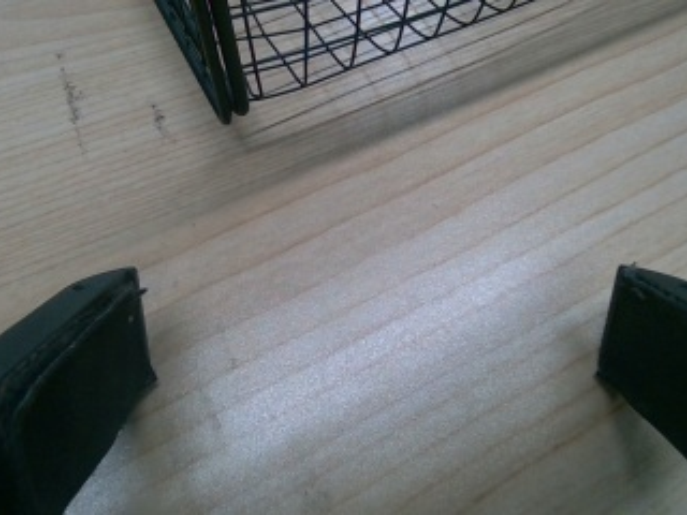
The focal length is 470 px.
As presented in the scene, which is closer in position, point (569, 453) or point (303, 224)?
point (569, 453)

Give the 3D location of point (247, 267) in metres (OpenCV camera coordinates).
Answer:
(-0.025, 0.002, 0.120)

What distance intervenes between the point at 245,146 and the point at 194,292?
4.7 cm

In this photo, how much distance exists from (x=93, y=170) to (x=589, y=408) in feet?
0.47

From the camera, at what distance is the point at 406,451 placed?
103mm

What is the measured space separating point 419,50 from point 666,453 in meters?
0.13

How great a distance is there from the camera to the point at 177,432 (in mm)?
103

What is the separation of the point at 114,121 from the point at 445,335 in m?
0.12

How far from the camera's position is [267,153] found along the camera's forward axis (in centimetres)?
13.6

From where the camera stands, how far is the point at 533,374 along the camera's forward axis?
11.1 cm

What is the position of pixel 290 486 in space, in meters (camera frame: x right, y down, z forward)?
(-0.011, 0.049, 0.099)

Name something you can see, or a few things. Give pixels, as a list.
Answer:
- basket (226,65)

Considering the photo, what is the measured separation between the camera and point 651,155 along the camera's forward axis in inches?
5.46

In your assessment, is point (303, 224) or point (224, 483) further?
point (303, 224)

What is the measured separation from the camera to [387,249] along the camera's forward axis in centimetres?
12.3

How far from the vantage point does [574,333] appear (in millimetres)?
115

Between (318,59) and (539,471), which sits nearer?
(539,471)

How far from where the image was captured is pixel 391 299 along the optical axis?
0.386 feet
